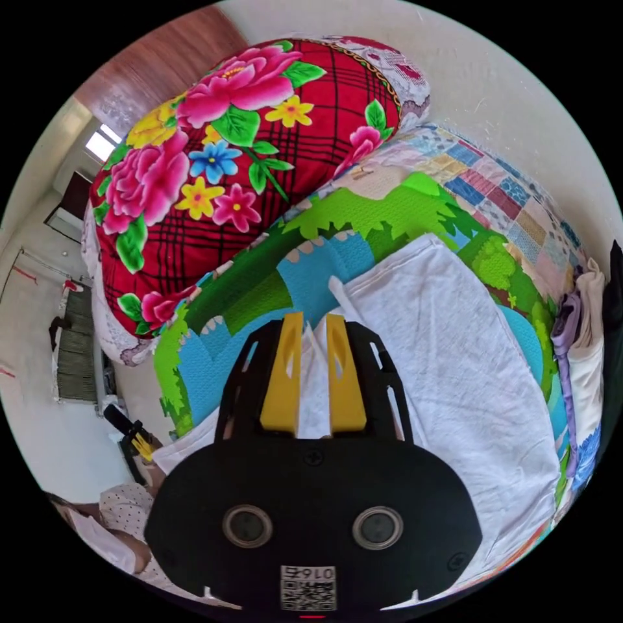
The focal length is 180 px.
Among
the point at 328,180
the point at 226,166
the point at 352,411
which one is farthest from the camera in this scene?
the point at 328,180

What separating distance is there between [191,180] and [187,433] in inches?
22.79

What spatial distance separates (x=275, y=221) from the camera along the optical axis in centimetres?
38.5

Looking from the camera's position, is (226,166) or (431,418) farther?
(226,166)

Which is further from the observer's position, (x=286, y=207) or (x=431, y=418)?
(x=286, y=207)

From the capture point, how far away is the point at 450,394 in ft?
0.735

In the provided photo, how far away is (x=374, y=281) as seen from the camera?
0.297m

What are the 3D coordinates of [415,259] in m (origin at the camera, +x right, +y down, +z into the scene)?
(0.182, -0.105, 0.286)

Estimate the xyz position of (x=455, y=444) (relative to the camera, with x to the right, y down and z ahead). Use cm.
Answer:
(23.4, 20.7, 20.1)

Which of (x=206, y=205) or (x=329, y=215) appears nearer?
(x=206, y=205)

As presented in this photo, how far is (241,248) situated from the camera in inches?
14.77

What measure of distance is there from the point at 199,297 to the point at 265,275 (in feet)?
0.612

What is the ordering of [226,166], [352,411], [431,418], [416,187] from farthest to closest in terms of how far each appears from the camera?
[416,187] > [226,166] > [431,418] > [352,411]

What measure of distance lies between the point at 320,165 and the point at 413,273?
0.995 ft

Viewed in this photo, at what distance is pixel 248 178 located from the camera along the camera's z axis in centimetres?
28.8

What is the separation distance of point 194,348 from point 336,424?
0.422 m

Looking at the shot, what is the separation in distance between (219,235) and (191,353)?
0.901 ft

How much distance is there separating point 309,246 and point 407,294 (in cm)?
20.7

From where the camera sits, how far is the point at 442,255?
27.0 cm

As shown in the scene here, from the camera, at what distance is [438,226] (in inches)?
11.47

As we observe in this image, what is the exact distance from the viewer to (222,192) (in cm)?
28.6

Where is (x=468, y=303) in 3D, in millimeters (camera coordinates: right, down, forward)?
(260, -25, 240)

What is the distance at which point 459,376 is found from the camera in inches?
8.95
